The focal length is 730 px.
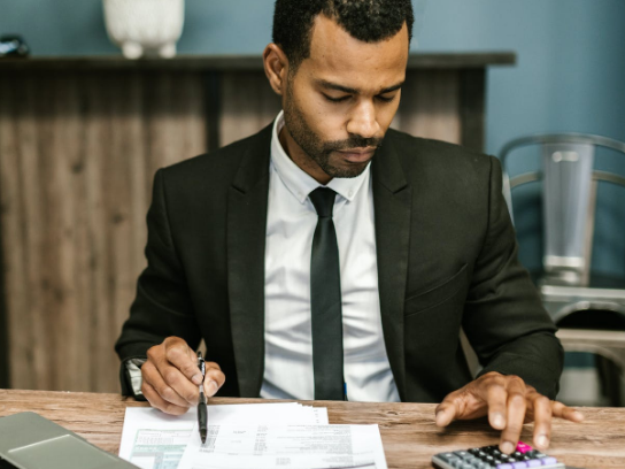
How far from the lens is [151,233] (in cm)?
147

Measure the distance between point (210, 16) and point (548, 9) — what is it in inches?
50.2

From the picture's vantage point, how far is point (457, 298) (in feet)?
4.54

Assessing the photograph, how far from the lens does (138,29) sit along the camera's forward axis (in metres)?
2.41

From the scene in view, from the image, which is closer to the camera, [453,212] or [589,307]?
[453,212]

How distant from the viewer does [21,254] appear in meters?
2.60

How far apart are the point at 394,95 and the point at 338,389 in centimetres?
53

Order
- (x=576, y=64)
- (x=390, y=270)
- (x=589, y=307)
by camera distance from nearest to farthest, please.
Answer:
(x=390, y=270)
(x=589, y=307)
(x=576, y=64)

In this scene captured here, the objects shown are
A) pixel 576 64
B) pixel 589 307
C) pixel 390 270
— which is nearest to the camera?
pixel 390 270

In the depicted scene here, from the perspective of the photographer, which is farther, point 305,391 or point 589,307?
point 589,307

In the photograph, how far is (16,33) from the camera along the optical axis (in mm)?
2833

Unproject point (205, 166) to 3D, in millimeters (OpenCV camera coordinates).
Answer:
(-218, -139, 1478)

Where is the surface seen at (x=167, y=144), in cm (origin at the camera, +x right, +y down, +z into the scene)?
(-50, -31, 250)

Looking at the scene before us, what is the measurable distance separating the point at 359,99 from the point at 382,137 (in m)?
0.07

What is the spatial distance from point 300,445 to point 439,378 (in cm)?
55

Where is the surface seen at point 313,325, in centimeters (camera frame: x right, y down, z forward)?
(0, 17, 133)

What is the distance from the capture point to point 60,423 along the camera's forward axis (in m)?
1.02

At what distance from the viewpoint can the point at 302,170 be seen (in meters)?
1.40

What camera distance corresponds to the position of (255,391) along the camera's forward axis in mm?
1362

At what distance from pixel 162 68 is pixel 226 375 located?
1.31 m

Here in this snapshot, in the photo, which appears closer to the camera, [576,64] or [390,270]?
[390,270]

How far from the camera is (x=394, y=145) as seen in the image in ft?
4.81

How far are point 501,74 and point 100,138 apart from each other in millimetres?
1517
